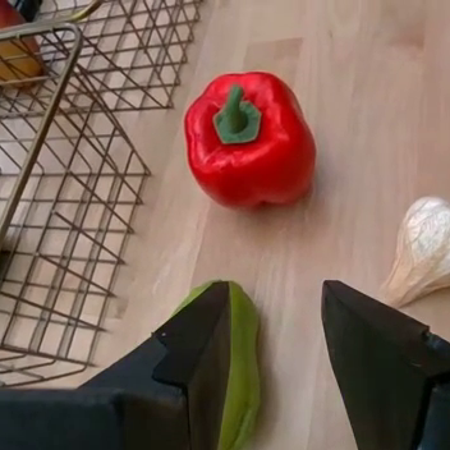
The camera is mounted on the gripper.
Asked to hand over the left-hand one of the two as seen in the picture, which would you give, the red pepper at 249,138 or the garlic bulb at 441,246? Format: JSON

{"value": "the red pepper"}

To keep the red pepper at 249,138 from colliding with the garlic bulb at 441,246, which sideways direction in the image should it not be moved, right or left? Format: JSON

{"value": "right"}

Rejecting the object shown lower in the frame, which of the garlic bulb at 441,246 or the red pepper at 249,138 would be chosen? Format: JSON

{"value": "the red pepper"}

